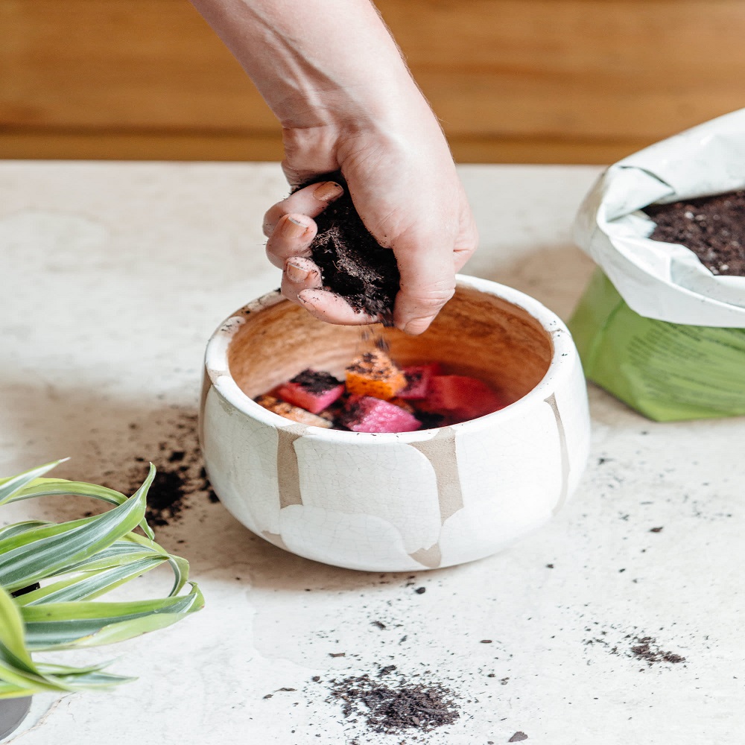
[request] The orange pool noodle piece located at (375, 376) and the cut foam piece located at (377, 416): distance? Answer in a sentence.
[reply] The direct distance between the orange pool noodle piece located at (375, 376) and the cut foam piece located at (377, 416) works out to 1.4 in.
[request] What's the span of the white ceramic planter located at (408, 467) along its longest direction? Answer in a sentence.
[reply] Measured end to end, the white ceramic planter located at (408, 467) is approximately 6.9 in.
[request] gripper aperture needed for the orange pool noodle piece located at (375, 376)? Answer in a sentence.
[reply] Width-wise, the orange pool noodle piece located at (375, 376) comes in at 1.2 in.
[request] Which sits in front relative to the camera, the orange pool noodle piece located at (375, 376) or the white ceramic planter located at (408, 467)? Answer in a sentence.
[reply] Depth-wise, of the orange pool noodle piece located at (375, 376) and the white ceramic planter located at (408, 467), the nearer is the white ceramic planter.
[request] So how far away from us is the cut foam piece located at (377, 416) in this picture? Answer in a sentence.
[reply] The distance between the lens and the cut foam piece located at (377, 416) is 25.8 in.
